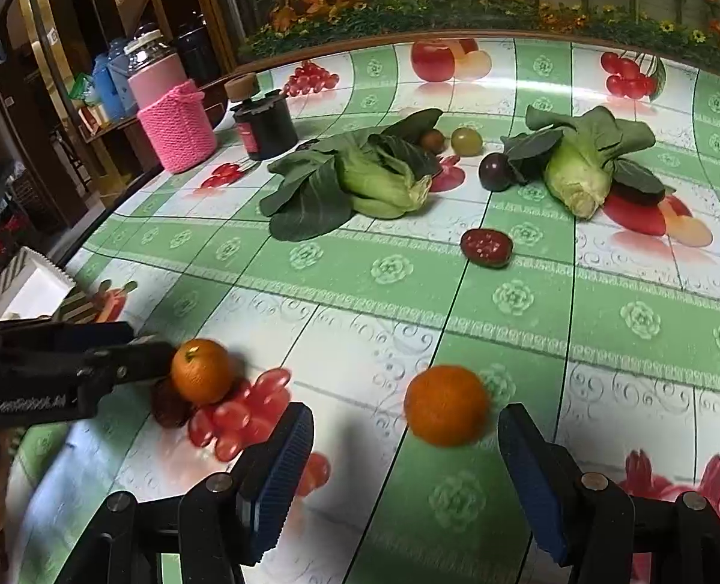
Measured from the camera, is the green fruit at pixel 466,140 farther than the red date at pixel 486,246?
Yep.
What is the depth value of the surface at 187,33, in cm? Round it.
About 102cm.
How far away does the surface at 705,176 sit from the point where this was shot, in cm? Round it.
About 21cm.
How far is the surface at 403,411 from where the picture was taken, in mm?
About 145mm.
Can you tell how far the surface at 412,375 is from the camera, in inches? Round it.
About 6in.
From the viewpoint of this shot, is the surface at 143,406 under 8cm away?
Nope.
